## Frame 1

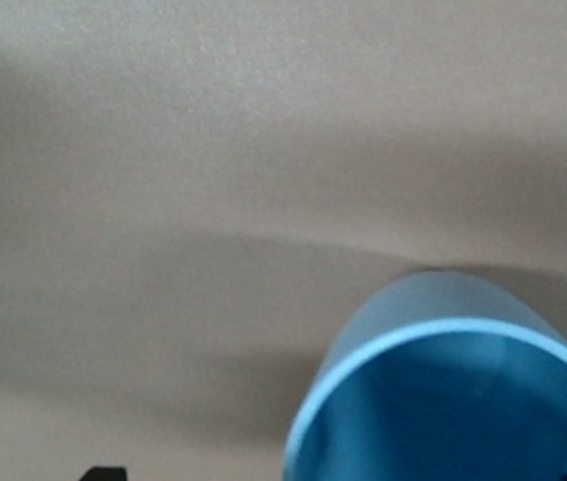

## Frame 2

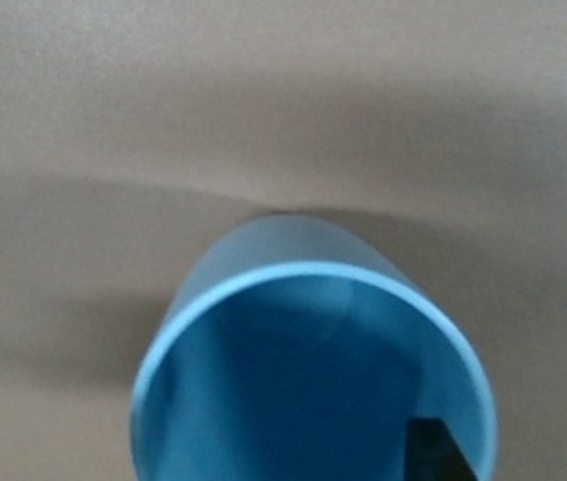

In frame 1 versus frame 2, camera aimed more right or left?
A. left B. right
A.
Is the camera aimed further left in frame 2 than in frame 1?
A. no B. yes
A.
